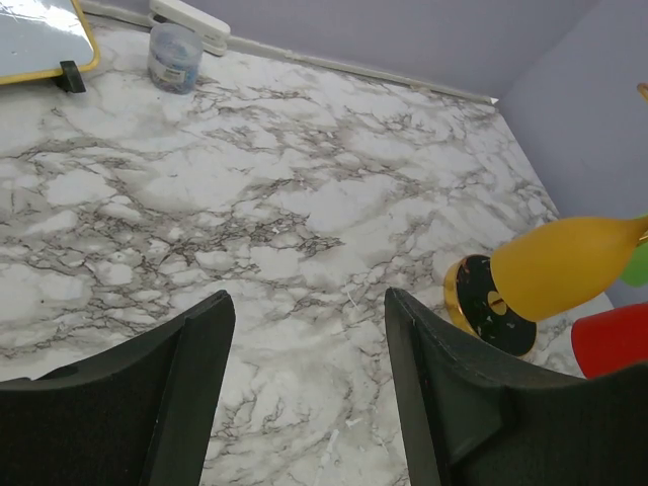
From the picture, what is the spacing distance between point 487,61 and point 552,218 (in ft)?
1.161

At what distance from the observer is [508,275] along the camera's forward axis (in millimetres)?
369

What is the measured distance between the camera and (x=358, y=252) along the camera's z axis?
506 mm

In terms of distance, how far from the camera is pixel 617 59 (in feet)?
2.446

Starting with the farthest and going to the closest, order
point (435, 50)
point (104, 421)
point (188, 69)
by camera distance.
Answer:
1. point (435, 50)
2. point (188, 69)
3. point (104, 421)

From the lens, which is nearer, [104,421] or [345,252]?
[104,421]

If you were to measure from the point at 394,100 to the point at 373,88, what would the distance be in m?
0.046

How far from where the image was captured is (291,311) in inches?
16.64

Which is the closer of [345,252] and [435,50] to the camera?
[345,252]

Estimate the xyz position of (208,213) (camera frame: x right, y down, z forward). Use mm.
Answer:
(-130, -38, 432)

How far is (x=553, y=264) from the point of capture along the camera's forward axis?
0.338 metres

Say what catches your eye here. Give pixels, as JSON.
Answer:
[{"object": "orange glass", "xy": [562, 265]}]

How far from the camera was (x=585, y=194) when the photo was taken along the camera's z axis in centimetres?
79.8

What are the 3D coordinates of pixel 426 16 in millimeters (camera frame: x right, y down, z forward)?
(171, -401, 681)

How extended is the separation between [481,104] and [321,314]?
691mm

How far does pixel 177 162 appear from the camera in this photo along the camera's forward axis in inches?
17.49

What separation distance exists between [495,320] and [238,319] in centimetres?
34.8

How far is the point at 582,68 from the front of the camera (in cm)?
79.5
